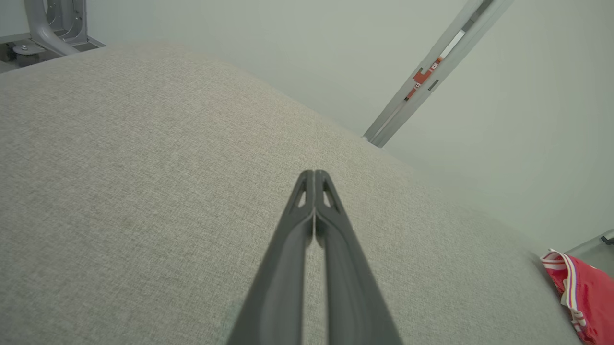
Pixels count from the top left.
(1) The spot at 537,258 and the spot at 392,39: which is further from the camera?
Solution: That would be the spot at 392,39.
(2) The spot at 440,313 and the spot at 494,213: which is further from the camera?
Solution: That would be the spot at 494,213.
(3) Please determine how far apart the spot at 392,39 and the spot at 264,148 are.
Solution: Roughly 0.529 m in a straight line.
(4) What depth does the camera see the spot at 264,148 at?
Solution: Roughly 0.287 m from the viewpoint.
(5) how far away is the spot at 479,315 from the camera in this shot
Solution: 0.259 m, roughly.
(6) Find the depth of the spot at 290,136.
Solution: It's 0.328 m away.
